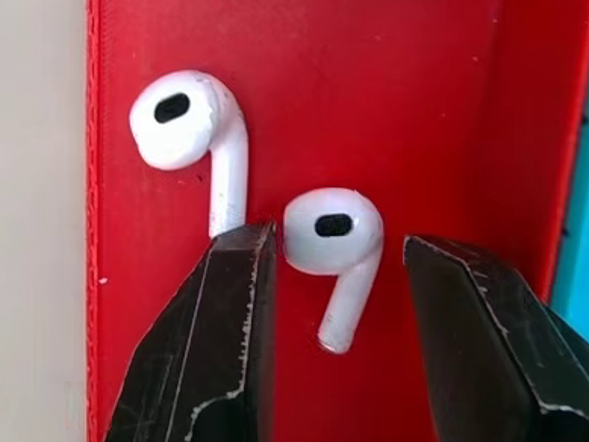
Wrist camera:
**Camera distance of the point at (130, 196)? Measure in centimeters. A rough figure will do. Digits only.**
11

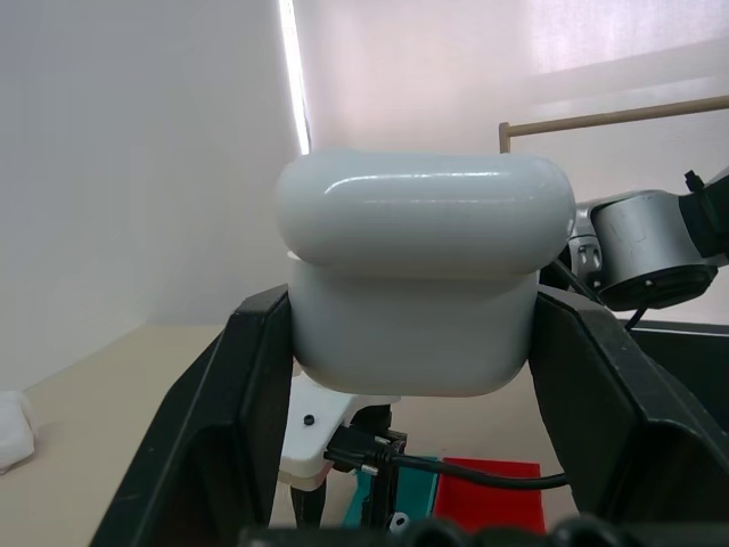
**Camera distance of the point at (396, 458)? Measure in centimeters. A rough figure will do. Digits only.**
23

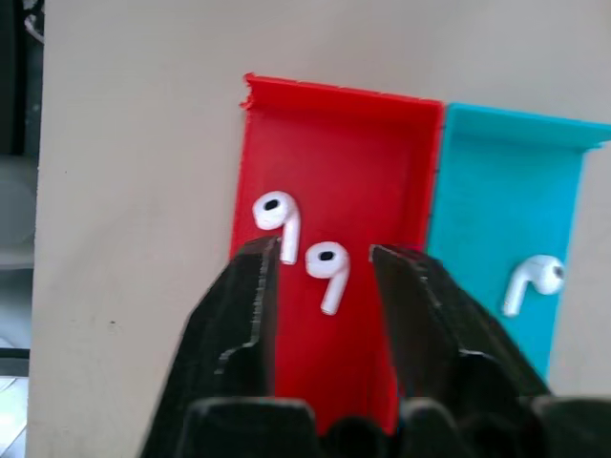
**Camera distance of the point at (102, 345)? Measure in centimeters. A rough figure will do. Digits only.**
16

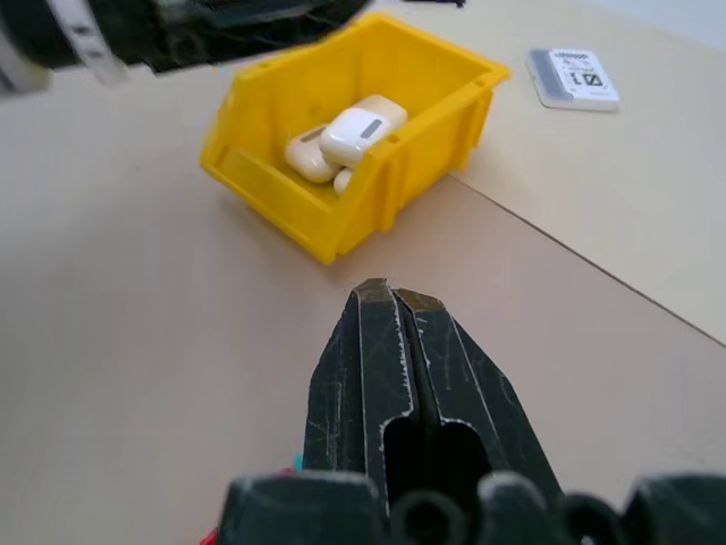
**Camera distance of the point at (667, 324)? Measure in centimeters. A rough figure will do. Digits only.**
26

